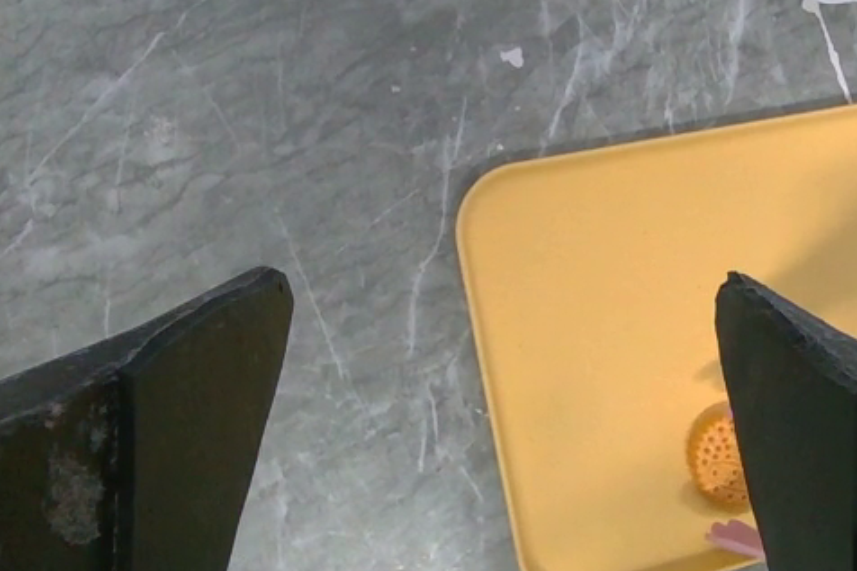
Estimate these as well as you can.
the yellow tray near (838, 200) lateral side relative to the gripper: right
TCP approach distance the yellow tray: 19.1 cm
